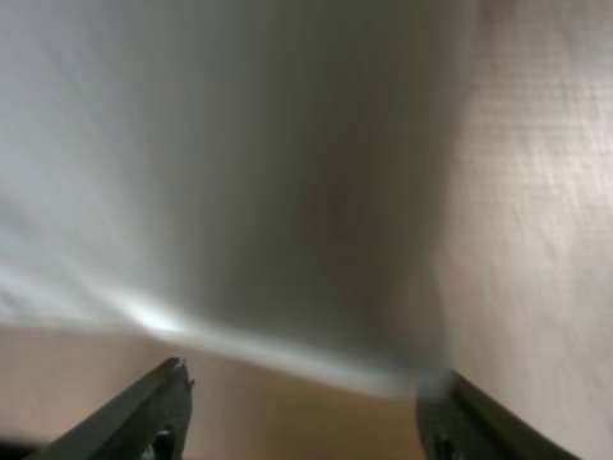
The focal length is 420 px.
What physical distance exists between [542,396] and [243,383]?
105 millimetres

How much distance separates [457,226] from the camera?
0.090 metres

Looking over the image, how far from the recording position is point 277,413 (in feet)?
0.579

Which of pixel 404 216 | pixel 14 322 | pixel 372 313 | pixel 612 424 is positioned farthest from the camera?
pixel 14 322

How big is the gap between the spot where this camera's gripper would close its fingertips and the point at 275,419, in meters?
0.101

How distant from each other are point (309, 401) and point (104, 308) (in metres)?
0.085

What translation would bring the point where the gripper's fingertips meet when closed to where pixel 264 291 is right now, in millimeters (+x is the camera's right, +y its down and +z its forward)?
(-11, -17, 25)

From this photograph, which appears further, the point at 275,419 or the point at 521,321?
the point at 275,419

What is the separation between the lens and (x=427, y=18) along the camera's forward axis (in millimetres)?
63

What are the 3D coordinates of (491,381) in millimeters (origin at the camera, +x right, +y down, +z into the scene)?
(59, 48, 132)

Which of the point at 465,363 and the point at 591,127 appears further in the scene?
the point at 465,363

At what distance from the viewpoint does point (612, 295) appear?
0.098 m

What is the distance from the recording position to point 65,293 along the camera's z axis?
0.457 feet

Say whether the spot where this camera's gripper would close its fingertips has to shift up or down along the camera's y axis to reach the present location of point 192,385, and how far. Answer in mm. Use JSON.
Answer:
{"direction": "down", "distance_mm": 30}

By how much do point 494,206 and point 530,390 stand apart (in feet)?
0.265

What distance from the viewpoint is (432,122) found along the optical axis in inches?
2.94

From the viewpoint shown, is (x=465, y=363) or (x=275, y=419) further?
(x=275, y=419)

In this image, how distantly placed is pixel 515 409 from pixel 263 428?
0.358ft

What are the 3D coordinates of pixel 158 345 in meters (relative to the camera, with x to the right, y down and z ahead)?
(-0.055, 0.043, 0.153)

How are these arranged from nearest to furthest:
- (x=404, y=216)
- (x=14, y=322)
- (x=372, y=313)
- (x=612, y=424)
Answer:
(x=404, y=216), (x=372, y=313), (x=612, y=424), (x=14, y=322)

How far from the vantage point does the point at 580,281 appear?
96 millimetres

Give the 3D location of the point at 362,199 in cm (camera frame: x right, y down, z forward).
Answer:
(1.2, -0.7, 9.1)

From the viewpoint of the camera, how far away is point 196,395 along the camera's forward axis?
0.583 ft

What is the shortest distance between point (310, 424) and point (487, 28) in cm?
16.4

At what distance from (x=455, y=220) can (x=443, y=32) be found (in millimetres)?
40

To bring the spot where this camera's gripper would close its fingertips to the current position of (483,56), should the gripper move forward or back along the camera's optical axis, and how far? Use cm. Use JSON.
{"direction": "back", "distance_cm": 3.0}

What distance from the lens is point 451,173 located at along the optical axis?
3.20 inches
